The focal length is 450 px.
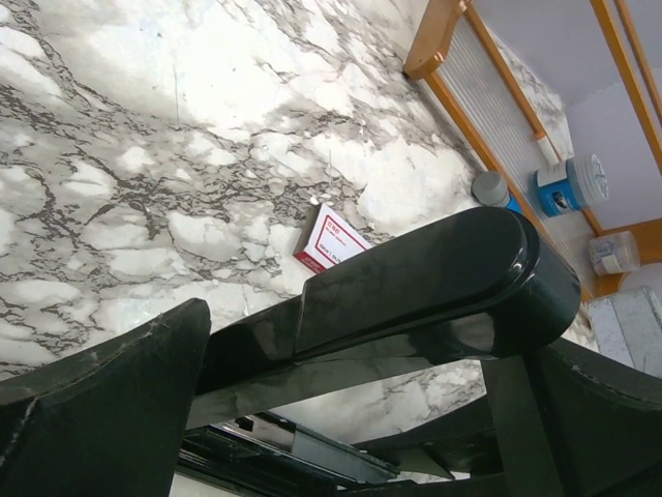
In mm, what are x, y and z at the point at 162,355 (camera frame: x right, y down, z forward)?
(-41, 27, 114)

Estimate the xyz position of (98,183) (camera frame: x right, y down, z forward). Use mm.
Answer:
(-101, -28, 205)

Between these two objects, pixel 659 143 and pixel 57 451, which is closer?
pixel 57 451

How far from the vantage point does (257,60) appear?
28.7 centimetres

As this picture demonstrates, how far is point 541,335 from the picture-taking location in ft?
0.27

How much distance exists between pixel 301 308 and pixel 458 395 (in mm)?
292

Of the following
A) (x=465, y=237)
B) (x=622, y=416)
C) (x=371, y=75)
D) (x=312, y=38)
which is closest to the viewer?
(x=622, y=416)

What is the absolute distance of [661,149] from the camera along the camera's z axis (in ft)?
1.37

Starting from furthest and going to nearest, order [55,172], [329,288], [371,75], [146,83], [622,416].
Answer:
[371,75] > [146,83] > [55,172] > [329,288] > [622,416]

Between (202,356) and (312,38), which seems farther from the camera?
(312,38)

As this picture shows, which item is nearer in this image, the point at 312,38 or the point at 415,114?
the point at 312,38

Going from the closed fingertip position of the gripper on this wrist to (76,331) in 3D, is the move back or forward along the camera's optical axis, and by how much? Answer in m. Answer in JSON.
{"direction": "forward", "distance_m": 0.037}

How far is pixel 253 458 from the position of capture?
0.646 feet

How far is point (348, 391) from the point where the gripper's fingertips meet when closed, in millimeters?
146

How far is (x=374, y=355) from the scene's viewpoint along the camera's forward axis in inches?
3.78

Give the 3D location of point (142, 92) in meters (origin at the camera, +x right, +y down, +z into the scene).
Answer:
(-0.093, -0.077, 0.229)

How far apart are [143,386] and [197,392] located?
0.03 metres

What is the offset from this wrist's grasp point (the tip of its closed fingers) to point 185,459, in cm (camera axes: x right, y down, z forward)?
(-6.5, 6.7, 4.0)

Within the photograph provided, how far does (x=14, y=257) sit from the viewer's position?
17.8 cm

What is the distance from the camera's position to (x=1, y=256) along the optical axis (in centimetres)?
17.6

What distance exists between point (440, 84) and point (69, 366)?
1.256 feet

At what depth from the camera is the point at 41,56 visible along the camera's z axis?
0.660ft

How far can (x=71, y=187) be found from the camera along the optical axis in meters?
0.20

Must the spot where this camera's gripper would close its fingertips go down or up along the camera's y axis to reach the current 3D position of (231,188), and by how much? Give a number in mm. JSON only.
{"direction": "up", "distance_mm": 53}

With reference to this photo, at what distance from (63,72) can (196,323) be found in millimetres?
143

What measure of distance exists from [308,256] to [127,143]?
0.11 meters

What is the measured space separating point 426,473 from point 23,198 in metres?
0.23
